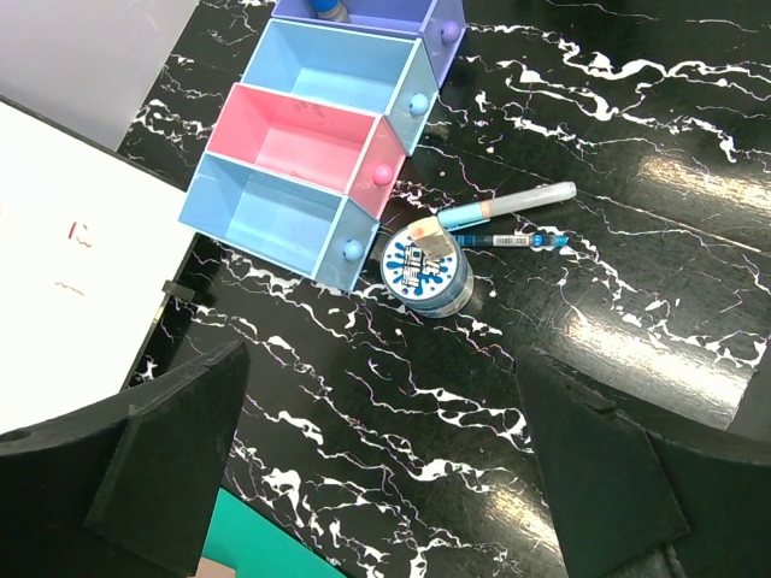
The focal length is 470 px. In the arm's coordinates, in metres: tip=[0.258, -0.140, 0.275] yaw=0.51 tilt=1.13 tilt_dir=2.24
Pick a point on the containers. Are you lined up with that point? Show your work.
Containers: at (315, 158)
Where the gripper would land if lowered vertically: (482, 389)
Gap right in the image ≈ -0.161 m
Gap up in the image ≈ 0.234 m
Image right, in the arm's axes = (cos(yaw), sin(yaw)) = (cos(0.51), sin(0.51)) = (0.873, 0.488)
Image up, in the arm's axes = (-sin(yaw), cos(yaw)) = (-0.488, 0.873)
Move = gap right × image right + gap up × image up = -0.161 × (0.873, 0.488) + 0.234 × (-0.488, 0.873) = (-0.255, 0.126) m
Goal = tip + move = (0.258, -0.140) + (-0.255, 0.126) = (0.003, -0.014) m
Distance to move = √((-0.255)² + 0.126²) = 0.284 m
Lined up (within 0.02 m)? 0.284 ≥ 0.02, so no
